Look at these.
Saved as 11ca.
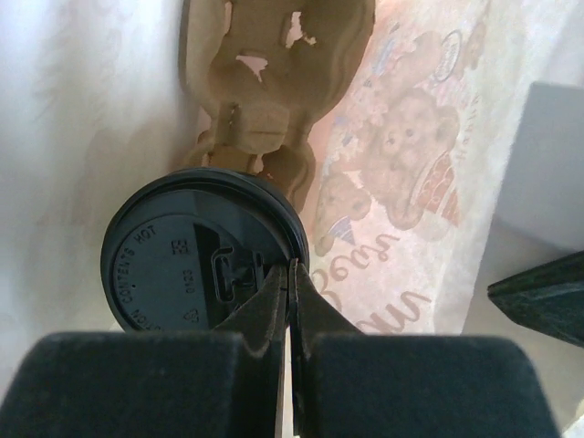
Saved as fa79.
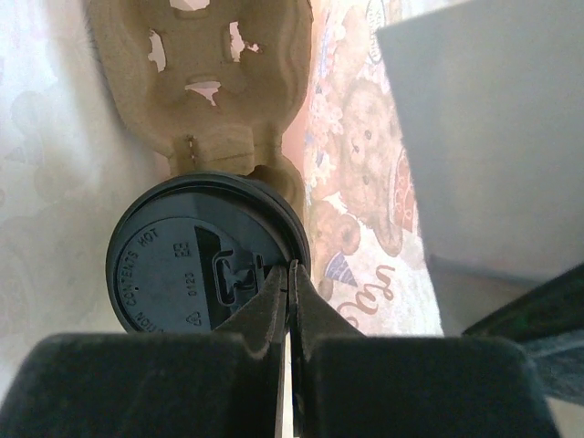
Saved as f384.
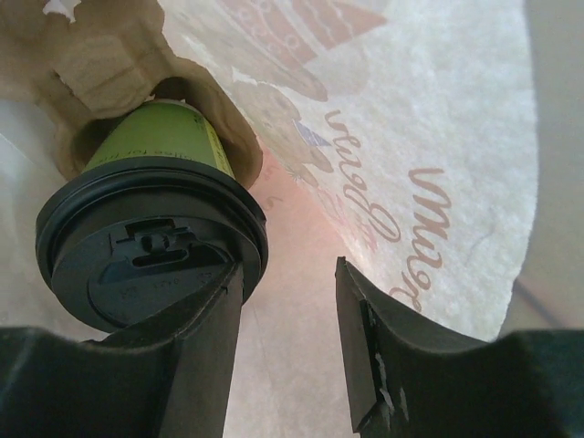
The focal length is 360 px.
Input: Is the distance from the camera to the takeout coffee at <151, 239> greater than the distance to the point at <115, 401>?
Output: Yes
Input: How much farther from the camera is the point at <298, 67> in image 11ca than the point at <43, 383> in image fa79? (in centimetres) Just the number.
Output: 15.1
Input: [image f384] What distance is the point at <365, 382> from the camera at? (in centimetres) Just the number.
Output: 8.8
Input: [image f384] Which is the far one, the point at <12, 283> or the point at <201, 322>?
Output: point at <12, 283>
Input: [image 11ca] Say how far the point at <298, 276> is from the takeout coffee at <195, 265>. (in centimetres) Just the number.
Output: 4.9
